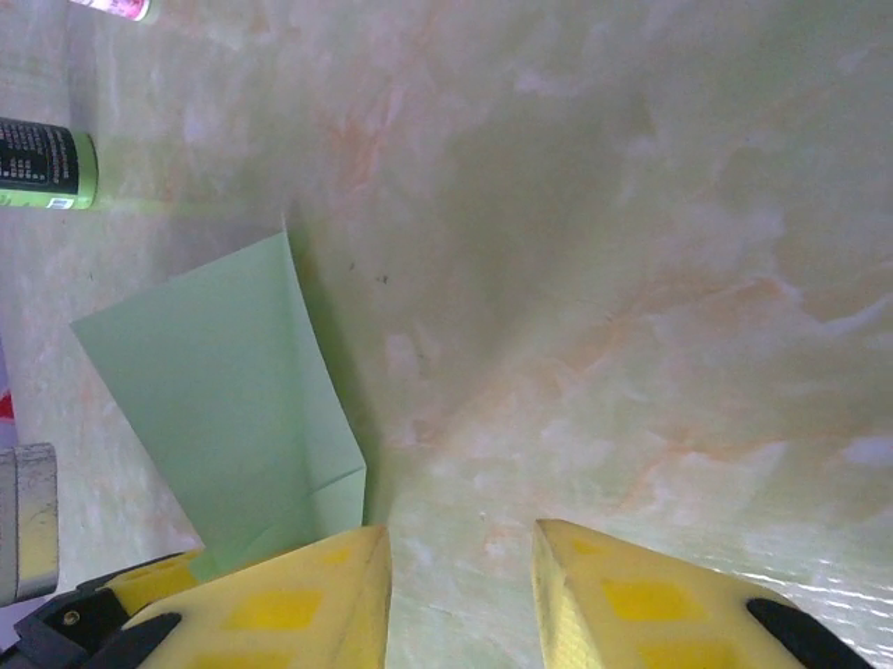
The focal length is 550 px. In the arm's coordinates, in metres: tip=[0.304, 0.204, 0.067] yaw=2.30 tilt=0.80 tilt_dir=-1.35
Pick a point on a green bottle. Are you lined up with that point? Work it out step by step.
Green bottle: pixel (48, 160)
Spot straight below the gripper: (608, 466)
Gap right in the image: about -0.329 m
Gap up in the image: about 0.127 m
Image right, in the arm's axes = (cos(yaw), sin(yaw)) = (cos(2.30), sin(2.30)) = (-0.666, 0.746)
Image up, in the arm's axes = (-sin(yaw), cos(yaw)) = (-0.746, -0.666)
Move = gap right * image right + gap up * image up = -0.329 * (-0.666, 0.746) + 0.127 * (-0.746, -0.666) = (0.124, -0.330) m
Goal = tip + move = (0.304, 0.204) + (0.124, -0.330) = (0.428, -0.126) m
Distance to move = sqrt(0.124^2 + (-0.330)^2) = 0.353 m
Lined up (within 0.02 m)? 0.353 >= 0.02, so no
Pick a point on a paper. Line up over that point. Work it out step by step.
Paper: pixel (209, 358)
Spot straight below the gripper: (608, 466)
Gap right in the image: about -0.129 m
Gap up in the image: about 0.023 m
Image right, in the arm's axes = (cos(yaw), sin(yaw)) = (cos(2.30), sin(2.30)) = (-0.666, 0.746)
Image up, in the arm's axes = (-sin(yaw), cos(yaw)) = (-0.746, -0.666)
Move = gap right * image right + gap up * image up = -0.129 * (-0.666, 0.746) + 0.023 * (-0.746, -0.666) = (0.069, -0.112) m
Goal = tip + move = (0.304, 0.204) + (0.069, -0.112) = (0.373, 0.092) m
Distance to move = sqrt(0.069^2 + (-0.112)^2) = 0.132 m
Lined up before moving (within 0.02 m)? 0.132 >= 0.02, so no
